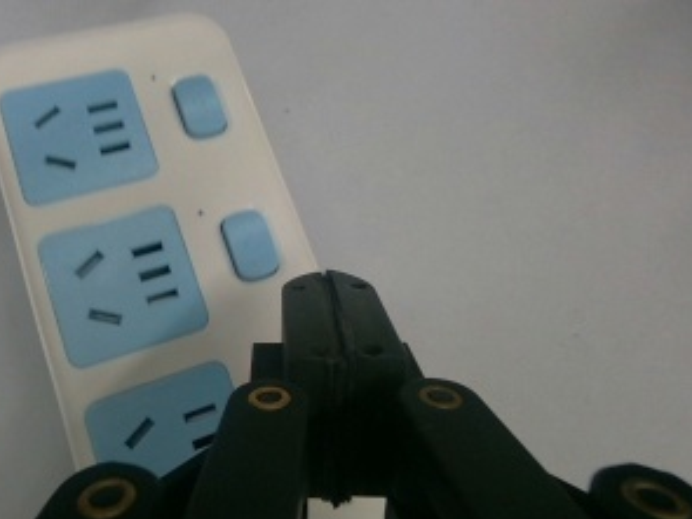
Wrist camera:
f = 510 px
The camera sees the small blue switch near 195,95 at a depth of 5.6 inches.
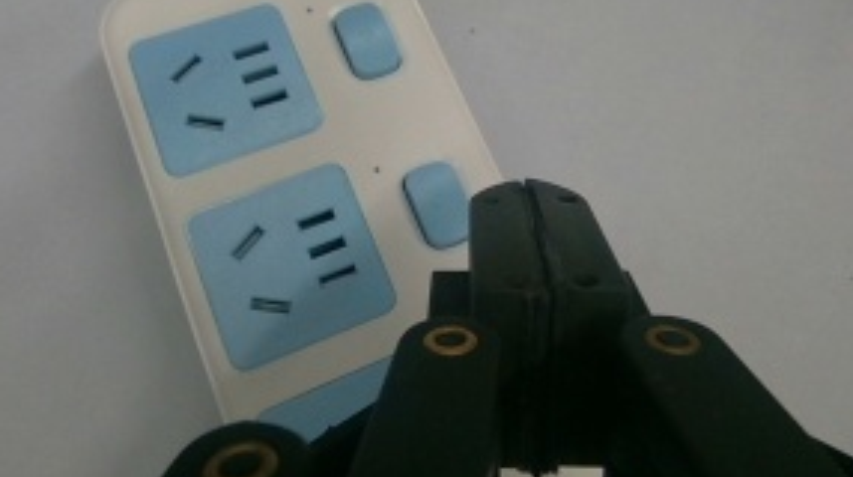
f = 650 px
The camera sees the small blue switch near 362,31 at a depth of 5.9 inches.
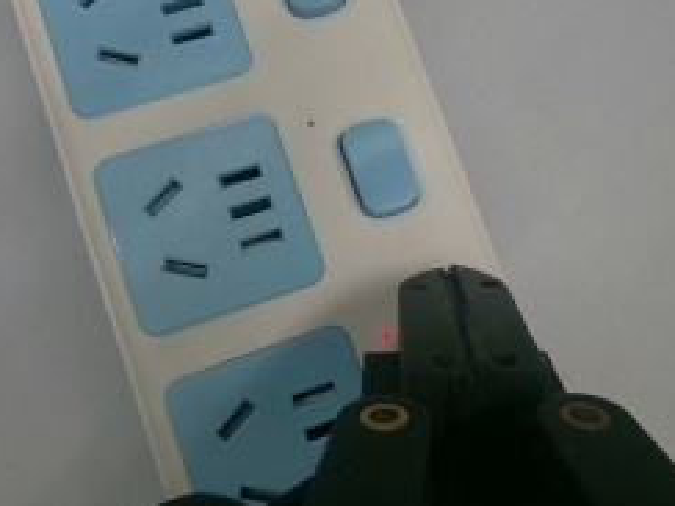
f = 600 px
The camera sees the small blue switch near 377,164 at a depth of 4.5 inches.
